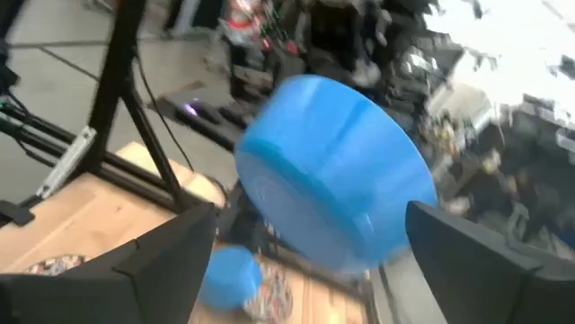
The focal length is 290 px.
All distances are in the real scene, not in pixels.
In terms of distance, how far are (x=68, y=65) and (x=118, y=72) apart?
2.74 metres

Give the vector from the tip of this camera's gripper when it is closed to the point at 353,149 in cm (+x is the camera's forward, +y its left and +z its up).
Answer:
(2.4, -2.1, 2.5)

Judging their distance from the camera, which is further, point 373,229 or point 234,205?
point 234,205

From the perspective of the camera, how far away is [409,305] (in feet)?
7.72

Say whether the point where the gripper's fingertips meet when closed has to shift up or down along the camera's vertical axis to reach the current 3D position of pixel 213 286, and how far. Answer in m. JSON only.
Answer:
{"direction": "down", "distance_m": 0.188}

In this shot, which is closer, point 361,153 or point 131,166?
point 361,153

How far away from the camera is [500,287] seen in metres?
0.07

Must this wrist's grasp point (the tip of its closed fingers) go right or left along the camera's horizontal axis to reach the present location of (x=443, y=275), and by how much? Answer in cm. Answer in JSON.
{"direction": "right", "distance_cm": 3.6}

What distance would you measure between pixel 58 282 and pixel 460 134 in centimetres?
561.2

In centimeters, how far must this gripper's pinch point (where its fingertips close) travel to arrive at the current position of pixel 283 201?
4.9

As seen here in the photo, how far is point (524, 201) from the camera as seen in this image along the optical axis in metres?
4.49

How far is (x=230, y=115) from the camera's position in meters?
1.06

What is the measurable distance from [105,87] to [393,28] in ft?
1.70

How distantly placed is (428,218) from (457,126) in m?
5.52

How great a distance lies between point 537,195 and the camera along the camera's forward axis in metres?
4.43

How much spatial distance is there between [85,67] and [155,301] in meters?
3.37

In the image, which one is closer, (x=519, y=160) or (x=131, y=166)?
(x=131, y=166)

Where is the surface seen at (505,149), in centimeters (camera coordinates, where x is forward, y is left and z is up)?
(451.0, -345.8, 22.0)

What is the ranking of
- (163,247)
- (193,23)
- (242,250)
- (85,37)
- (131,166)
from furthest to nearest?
(193,23) → (85,37) → (131,166) → (242,250) → (163,247)

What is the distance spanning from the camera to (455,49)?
445.4 centimetres

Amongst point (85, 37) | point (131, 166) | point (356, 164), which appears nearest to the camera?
point (356, 164)

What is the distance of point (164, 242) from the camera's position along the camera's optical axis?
0.07 m

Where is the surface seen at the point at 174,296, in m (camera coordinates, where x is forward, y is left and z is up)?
(0.075, 0.029, -0.034)

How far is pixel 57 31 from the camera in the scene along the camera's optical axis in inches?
119.06

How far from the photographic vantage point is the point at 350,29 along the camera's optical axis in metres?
0.23

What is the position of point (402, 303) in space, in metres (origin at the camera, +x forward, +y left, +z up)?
(2.328, -0.947, -1.125)

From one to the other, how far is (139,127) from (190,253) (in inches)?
22.19
